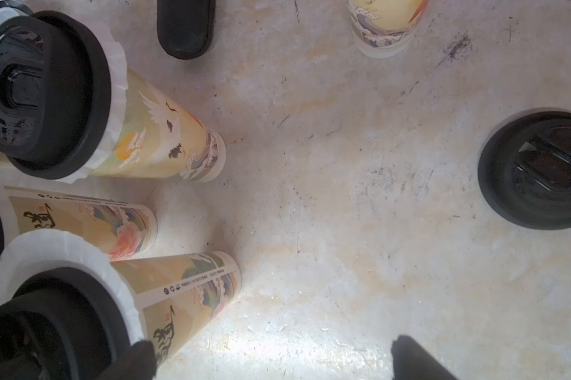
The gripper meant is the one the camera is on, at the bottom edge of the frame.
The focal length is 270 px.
Which horizontal and vertical shift centers the end effector on the black lid at [550, 163]? Reply in plain English. -> Move the gripper 219 millimeters right and 21 millimeters up.
How far forward until the jaws are level with the black lid at [550, 163]? Reply in plain English. -> 145 millimeters forward.
